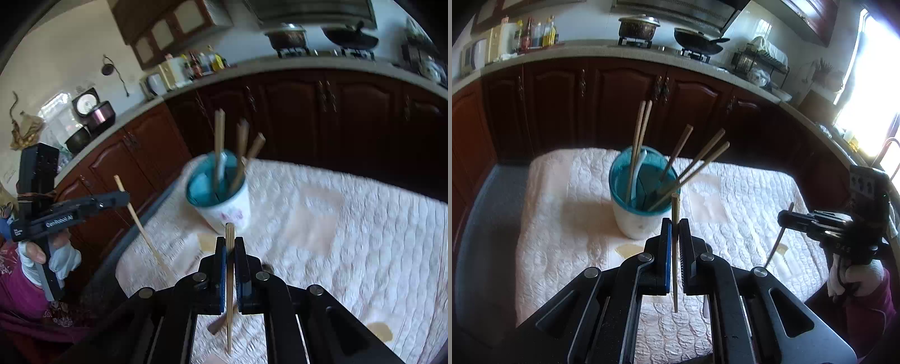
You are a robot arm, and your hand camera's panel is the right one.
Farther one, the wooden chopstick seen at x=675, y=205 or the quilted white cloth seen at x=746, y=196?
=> The quilted white cloth.
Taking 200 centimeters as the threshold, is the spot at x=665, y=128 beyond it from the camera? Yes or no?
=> No.
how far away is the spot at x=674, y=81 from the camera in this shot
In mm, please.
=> Roughly 781 millimeters.
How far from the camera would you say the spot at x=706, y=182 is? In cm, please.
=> Roughly 46 centimeters.
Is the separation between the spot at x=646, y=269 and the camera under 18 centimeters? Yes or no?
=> Yes.
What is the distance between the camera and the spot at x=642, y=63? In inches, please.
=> Roughly 27 inches.
